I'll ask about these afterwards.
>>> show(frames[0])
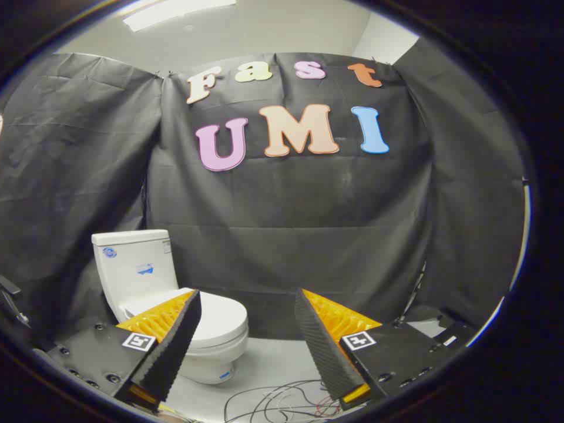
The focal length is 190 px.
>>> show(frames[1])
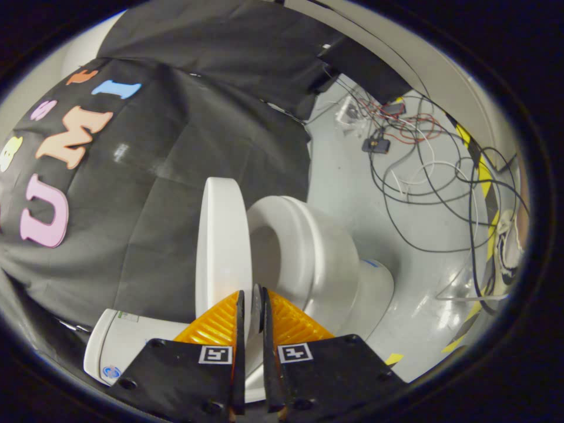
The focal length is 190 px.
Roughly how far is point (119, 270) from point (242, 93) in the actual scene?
115.1 cm
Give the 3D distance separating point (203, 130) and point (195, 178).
27.9 cm
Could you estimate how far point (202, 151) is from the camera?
73.7 cm
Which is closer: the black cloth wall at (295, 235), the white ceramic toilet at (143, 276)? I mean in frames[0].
the white ceramic toilet
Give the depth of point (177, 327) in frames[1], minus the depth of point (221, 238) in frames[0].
-53.5 cm
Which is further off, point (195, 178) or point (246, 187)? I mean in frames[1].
point (246, 187)
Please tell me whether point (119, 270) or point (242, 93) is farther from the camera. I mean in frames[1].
point (242, 93)
